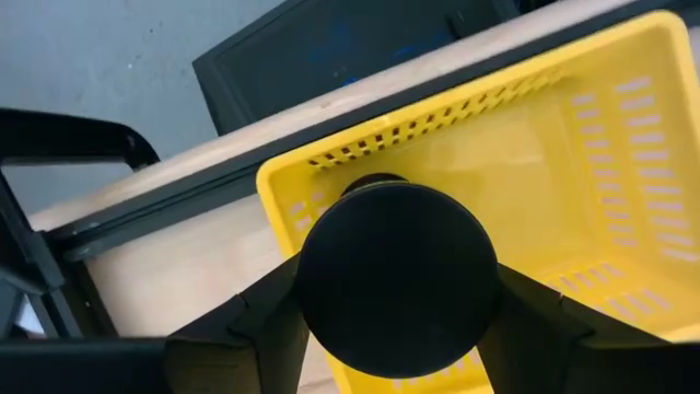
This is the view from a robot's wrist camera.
true distance the spot at pixel <183, 43> to the round black cap at pixel <399, 273> ... 115.2cm.
depth reading for the round black cap at pixel <399, 273> ... 8.3cm.
the spot at pixel <552, 315> compared to the spot at pixel <232, 164>, nearer ... The spot at pixel <552, 315>.
range the spot at pixel <287, 280> to the spot at pixel <258, 331> ... 2.2cm.
the spot at pixel <287, 280> camera range ... 8.3cm.
more remote of the spot at pixel <183, 43> and the spot at pixel <356, 65> ... The spot at pixel <183, 43>.
lens-to-spot at pixel <258, 331> distance ... 6.1cm.
